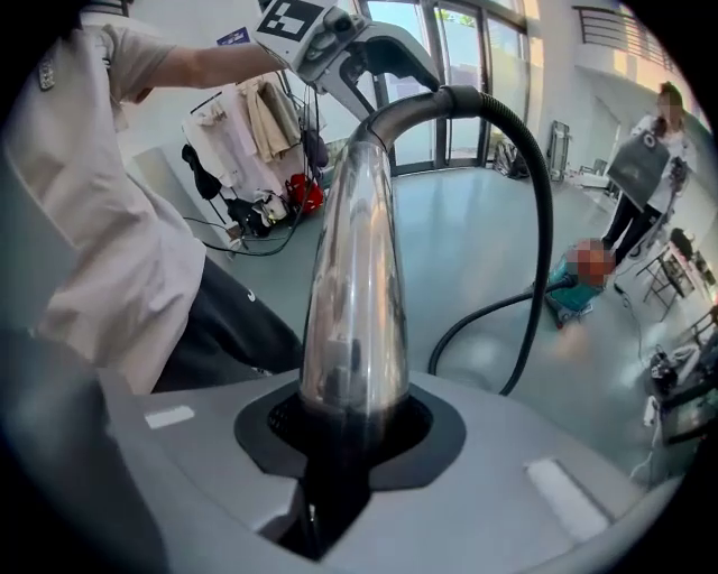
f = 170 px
(1) How far away does the spot at (x=423, y=278) sit from the point where this was shot?
Solution: 1006 mm
(2) Which has more distance from the camera: the spot at (x=287, y=200) or the spot at (x=283, y=159)?
Solution: The spot at (x=287, y=200)
(3) From the spot at (x=310, y=133), how far is the spot at (x=476, y=346)?
Solution: 1851 mm
(4) is the spot at (x=417, y=188) more distant from the lens than the spot at (x=257, y=145)
Yes or no?
Solution: Yes
(5) What's the as-the-crow-flies distance from the spot at (x=417, y=188) to the spot at (x=283, y=159)?
Solution: 1441 mm
(6) Estimate depth: the spot at (x=476, y=346).
Solution: 698 mm
(7) Next, the distance between the spot at (x=287, y=200) and the spot at (x=257, y=145).
Solution: 628 mm
